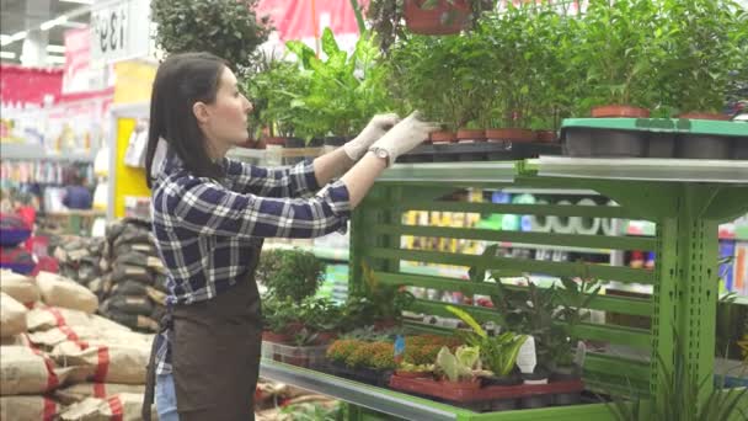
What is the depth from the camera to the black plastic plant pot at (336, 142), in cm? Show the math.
Edges: (325, 139), (348, 140)
True span across the view ≈ 7.0 cm
Span in the image = √((348 − 325)² + (140 − 139)²) = 23 px
Focal length ≈ 990 px
Distance from the camera = focal length × true span / span in the image = 990 × 7.0 / 23 = 301.3 cm
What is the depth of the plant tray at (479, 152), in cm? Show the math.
Edges: (403, 155), (560, 151)
True span across the view ≈ 38.0 cm
Span in the image = √((560 − 403)² + (155 − 151)²) = 157 px
Distance from the camera = focal length × true span / span in the image = 990 × 38.0 / 157 = 239.6 cm
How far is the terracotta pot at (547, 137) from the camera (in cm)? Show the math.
Edges: (536, 137), (557, 136)
True span across the view ≈ 5.2 cm
Span in the image = √((557 − 536)² + (137 − 136)²) = 21 px
Distance from the camera = focal length × true span / span in the image = 990 × 5.2 / 21 = 245.1 cm
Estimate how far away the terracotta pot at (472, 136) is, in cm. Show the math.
Edges: (456, 135), (485, 135)
True span across the view ≈ 7.1 cm
Span in the image = 485 − 456 = 29 px
Distance from the camera = focal length × true span / span in the image = 990 × 7.1 / 29 = 242.4 cm
